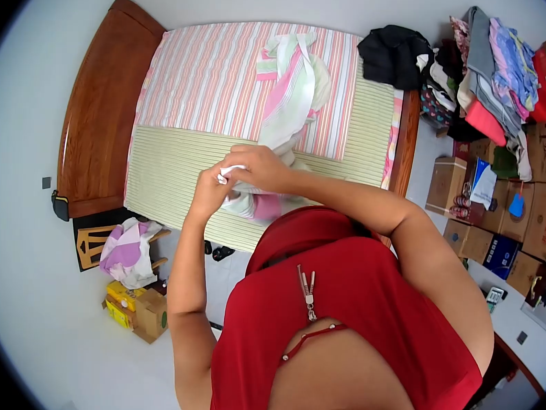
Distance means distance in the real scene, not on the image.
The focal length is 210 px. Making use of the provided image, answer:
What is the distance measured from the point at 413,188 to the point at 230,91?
1.759 meters

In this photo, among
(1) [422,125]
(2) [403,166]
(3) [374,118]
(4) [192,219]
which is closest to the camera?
(4) [192,219]

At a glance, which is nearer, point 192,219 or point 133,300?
point 192,219

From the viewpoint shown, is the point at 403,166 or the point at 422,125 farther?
the point at 422,125

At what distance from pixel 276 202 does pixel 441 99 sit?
1.054 m

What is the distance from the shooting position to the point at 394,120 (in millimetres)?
1156

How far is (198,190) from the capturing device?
37.8 cm

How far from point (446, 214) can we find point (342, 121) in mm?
1067

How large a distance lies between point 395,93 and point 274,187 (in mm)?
1341

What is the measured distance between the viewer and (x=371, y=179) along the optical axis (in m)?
1.274

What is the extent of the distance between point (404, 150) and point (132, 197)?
82.72 inches

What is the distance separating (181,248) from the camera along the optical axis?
0.369m

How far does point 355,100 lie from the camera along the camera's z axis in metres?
1.197

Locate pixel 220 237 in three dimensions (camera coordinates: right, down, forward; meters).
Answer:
(-0.388, 0.245, 1.521)

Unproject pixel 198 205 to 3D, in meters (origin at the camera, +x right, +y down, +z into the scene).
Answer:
(-0.137, 0.002, 0.375)

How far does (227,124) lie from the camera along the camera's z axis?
134.2cm

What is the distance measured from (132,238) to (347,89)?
1.986 metres

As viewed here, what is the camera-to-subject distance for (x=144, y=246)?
1504 millimetres

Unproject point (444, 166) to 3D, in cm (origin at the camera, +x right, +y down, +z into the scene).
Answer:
(137.9, -29.0, 126.3)

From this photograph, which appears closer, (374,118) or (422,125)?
(374,118)

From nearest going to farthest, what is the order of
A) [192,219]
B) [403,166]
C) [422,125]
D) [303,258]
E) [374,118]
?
[303,258]
[192,219]
[403,166]
[374,118]
[422,125]

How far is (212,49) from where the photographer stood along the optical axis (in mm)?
1272

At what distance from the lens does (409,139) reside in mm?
1051
